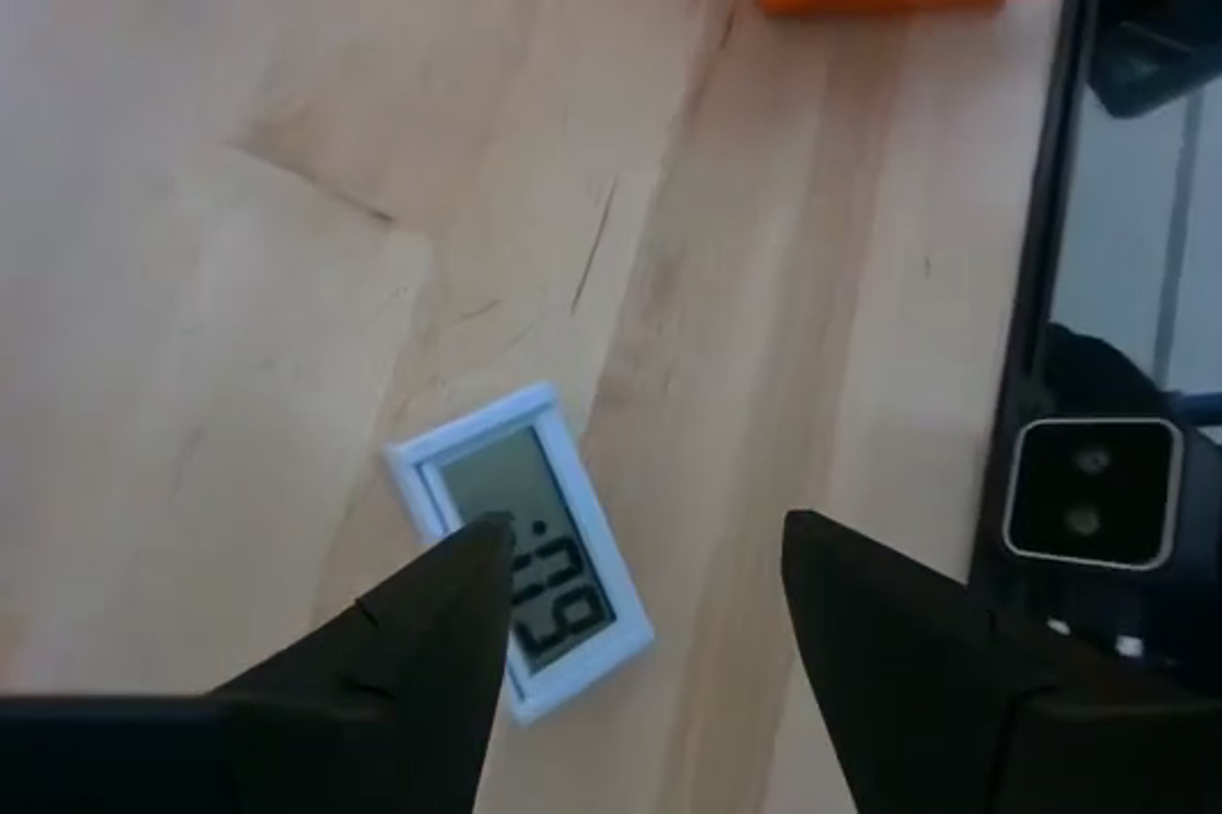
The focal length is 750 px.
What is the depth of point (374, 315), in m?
0.16
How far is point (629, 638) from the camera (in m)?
0.16
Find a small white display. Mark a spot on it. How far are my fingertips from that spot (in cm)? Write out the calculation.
Where the fingertips would meet: pixel (655, 537), depth ~ 11.0 cm
Small white display: pixel (491, 466), depth ~ 15.2 cm
Ahead = object depth - fingertip depth = 15.2 - 11.0 = 4.2 cm
Right of the fingertips ~ -2.9 cm
Down from the fingertips ~ -0.7 cm
Straight-line distance = sqrt(ahead**2 + right**2 + down**2) = sqrt(4.2**2 + (-2.9)**2 + (-0.7)**2) = 5.2 cm
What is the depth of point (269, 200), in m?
0.15
